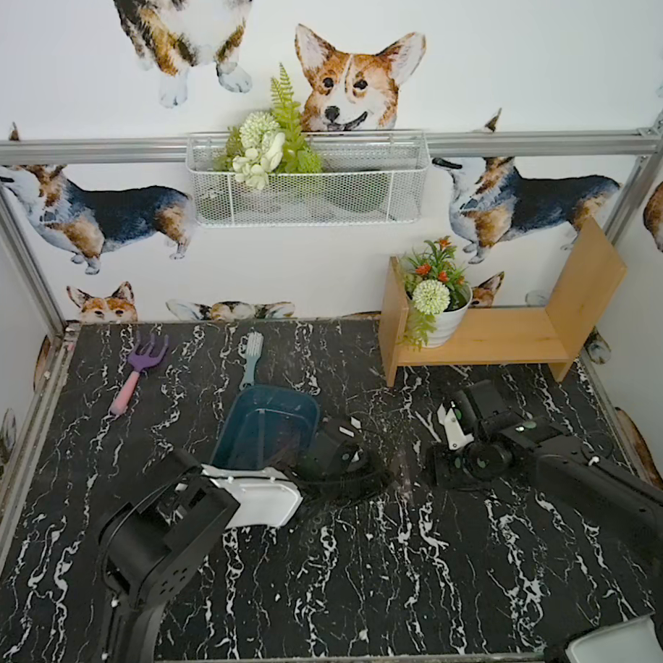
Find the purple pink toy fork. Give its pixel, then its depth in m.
(139, 360), 1.171 m
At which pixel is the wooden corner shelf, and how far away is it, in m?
(554, 334), 1.116 m
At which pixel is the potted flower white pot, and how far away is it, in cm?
(438, 292), 95.8 cm
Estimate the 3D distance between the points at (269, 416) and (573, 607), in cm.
60.1
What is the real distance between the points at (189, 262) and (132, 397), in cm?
30.4
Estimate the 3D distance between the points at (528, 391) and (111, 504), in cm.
84.5
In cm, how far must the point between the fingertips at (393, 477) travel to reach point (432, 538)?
11.9
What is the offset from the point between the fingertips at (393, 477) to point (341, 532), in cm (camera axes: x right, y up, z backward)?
-8.9, -9.3, 0.4
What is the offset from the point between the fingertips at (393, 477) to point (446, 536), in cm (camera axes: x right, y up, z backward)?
8.7, -9.8, 1.1
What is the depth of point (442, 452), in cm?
81.1
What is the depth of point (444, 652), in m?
0.803
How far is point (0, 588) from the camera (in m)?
0.866
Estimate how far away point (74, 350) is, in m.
1.206
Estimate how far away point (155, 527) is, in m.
0.527
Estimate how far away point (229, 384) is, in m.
1.128
